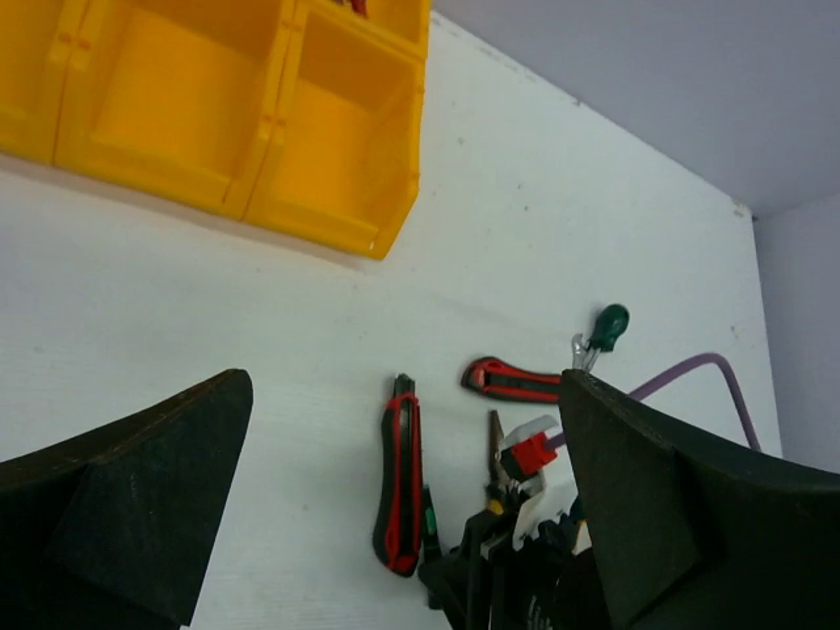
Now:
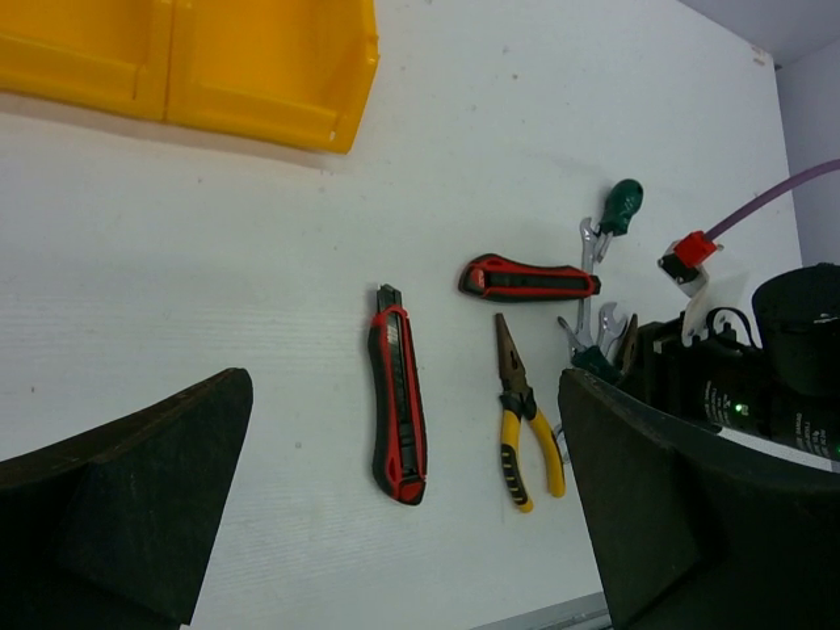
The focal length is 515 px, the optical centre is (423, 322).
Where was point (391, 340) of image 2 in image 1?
[402, 423]
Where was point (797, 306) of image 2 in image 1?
moved
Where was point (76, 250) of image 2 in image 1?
[152, 315]
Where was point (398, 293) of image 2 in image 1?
[412, 382]
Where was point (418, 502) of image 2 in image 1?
[410, 574]
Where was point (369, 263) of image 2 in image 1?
[387, 353]
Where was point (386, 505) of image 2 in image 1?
[380, 576]
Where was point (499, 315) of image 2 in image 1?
[494, 412]
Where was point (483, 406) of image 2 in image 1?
[473, 495]
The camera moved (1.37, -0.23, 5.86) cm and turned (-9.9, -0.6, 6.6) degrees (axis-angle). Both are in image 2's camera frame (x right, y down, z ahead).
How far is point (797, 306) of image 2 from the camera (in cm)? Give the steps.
In image 1: it moved, so can't triangulate
Depth: about 27.7 cm
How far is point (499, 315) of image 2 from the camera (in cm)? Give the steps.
In image 1: (494, 412)
Lens distortion: small
Corrected for the turn = (494, 412) rotated by (9.9, 0.6, -6.6) degrees = (503, 313)
Disparity in x = 503 - 499 = 4 px, too small to triangulate
Depth: about 43.7 cm
